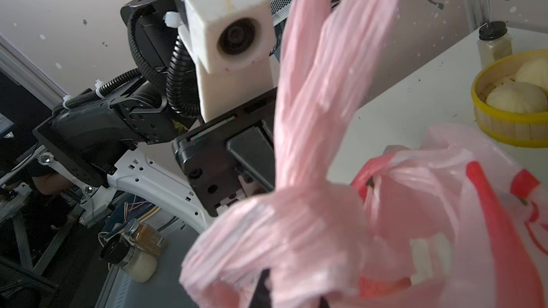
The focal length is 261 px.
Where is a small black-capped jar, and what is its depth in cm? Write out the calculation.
Location: (494, 46)
Opposite edges: (490, 22), (498, 59)
Span in pixels = sqrt((498 - 490)^2 + (59 - 22)^2) = 38 px
True span ≈ 7.1 cm
Depth = focal length * true span / span in pixels = 261 * 7.1 / 38 = 48.8 cm
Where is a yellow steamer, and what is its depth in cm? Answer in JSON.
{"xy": [531, 128], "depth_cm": 39.9}
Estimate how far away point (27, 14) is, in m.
0.548
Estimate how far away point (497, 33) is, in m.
0.496
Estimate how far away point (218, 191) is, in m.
0.174
